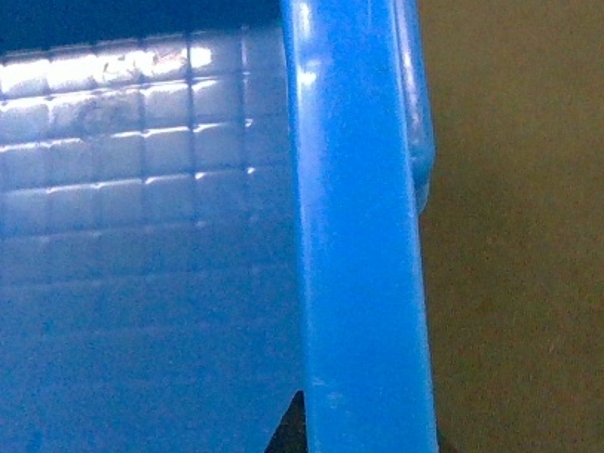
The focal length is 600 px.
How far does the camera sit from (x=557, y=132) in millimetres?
375

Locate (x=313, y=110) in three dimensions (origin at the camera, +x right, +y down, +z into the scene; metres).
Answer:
(0.001, -0.015, 0.078)

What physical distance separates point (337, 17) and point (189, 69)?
0.196 meters

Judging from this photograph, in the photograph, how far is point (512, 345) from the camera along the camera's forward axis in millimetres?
320

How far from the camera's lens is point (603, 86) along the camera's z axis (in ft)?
1.270

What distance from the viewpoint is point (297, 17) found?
8.2cm

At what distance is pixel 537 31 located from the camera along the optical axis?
1.339ft

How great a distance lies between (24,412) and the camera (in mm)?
235

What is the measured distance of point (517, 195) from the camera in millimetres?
358

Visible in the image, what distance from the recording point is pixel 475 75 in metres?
0.397

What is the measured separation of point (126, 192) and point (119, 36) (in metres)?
0.071

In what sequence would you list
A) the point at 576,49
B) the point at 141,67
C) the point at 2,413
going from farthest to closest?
the point at 576,49 > the point at 141,67 > the point at 2,413

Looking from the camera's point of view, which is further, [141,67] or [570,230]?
[570,230]

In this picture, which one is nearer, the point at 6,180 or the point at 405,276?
the point at 405,276

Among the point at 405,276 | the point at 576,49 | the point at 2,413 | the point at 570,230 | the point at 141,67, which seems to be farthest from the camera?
the point at 576,49

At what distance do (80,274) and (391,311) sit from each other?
206mm

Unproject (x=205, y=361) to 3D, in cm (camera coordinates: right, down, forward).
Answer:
(-3.9, 5.4, 23.5)

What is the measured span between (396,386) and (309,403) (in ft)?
0.034

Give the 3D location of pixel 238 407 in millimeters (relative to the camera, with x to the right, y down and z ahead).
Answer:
(-25, 71, 229)

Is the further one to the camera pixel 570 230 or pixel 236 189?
pixel 570 230

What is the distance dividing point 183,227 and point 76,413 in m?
0.087

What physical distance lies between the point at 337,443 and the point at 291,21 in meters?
0.055

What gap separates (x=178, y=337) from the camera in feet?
0.782
